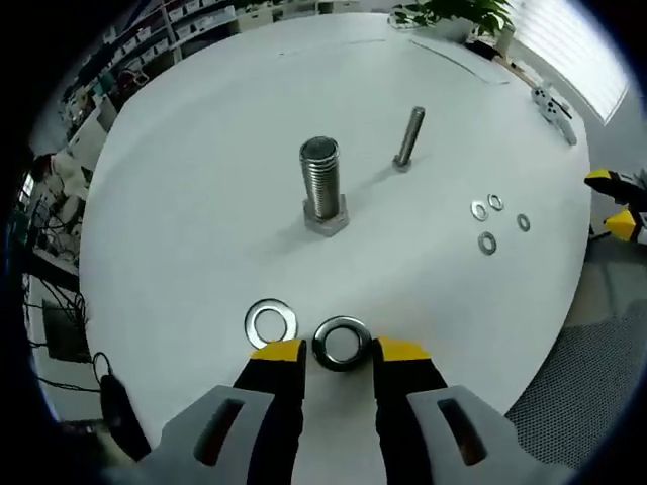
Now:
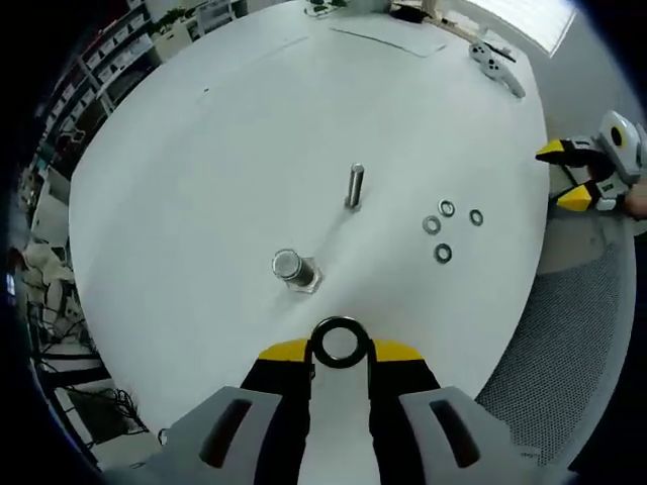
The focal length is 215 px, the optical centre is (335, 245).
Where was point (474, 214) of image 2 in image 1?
[522, 219]
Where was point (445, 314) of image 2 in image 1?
[479, 315]
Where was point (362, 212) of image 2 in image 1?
[409, 175]
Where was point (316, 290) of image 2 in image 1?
[335, 235]
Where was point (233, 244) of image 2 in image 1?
[261, 168]
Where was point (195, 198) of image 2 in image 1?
[241, 126]
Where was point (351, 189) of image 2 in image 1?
[406, 139]
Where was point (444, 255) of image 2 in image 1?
[488, 245]
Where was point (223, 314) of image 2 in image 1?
[218, 234]
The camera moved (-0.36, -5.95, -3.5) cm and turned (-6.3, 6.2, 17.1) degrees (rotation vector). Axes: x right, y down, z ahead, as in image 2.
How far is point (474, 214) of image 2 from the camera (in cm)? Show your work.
Match in image 1: (522, 219)
Lens distortion: too large to triangulate
Depth: about 19.8 cm
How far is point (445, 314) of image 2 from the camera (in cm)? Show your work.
Match in image 1: (479, 315)
Lens distortion: too large to triangulate
Depth: about 17.4 cm
